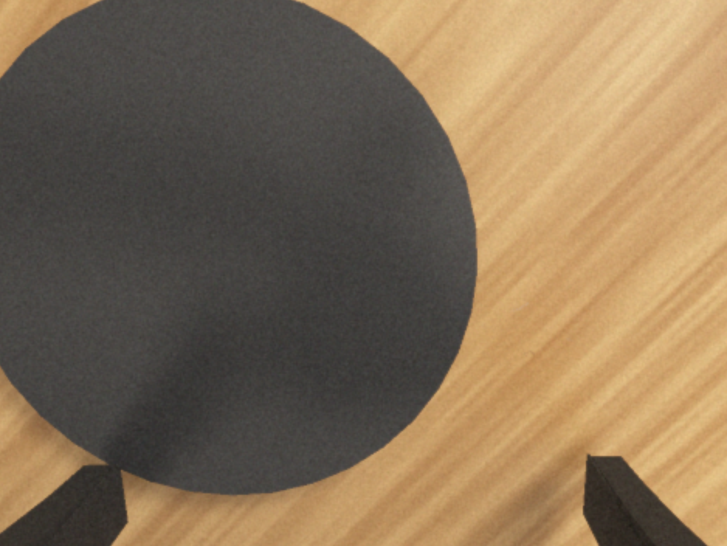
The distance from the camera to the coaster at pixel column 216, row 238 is 5 in.
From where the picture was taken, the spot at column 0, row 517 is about 5 in away.
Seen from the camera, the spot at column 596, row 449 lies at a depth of 5 in.
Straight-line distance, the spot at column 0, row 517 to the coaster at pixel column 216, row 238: 3 in.
